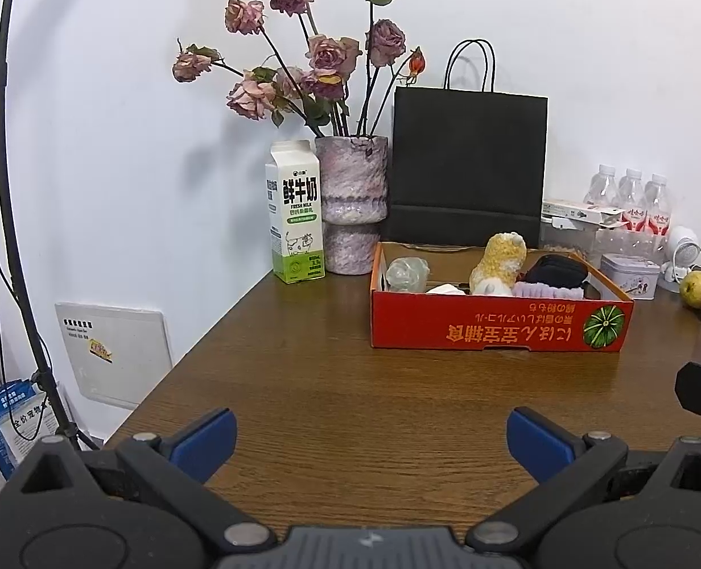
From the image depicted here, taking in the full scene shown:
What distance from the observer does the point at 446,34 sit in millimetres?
680

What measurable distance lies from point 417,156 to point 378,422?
1.502 ft

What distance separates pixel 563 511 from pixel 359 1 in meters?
0.856

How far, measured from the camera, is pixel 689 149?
63.9cm

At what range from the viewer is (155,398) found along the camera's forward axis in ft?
1.298

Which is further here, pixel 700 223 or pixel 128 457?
pixel 700 223

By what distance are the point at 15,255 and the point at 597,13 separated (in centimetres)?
116.6

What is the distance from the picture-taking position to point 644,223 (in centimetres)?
67.2

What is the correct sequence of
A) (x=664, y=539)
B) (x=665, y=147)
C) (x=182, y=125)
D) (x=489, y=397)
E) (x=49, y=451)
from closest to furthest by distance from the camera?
(x=664, y=539)
(x=49, y=451)
(x=489, y=397)
(x=665, y=147)
(x=182, y=125)

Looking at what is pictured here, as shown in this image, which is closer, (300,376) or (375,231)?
(300,376)

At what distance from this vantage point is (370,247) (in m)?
0.742

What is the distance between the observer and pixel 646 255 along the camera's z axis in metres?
0.689

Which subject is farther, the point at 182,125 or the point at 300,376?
the point at 182,125

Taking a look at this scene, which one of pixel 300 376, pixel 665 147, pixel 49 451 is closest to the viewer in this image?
pixel 49 451

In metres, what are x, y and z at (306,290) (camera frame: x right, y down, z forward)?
(-0.070, 0.010, 0.680)

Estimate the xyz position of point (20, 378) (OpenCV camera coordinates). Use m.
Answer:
(-1.270, 0.334, 1.230)

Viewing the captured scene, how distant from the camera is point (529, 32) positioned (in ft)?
2.116

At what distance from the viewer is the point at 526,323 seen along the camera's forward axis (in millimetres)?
462

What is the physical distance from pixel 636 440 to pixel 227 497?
35.9 centimetres

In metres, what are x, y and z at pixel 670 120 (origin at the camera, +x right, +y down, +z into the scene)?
(0.639, -0.346, 0.631)

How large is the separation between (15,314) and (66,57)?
0.856m

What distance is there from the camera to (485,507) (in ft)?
0.861

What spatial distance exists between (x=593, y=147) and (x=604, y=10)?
0.295 metres
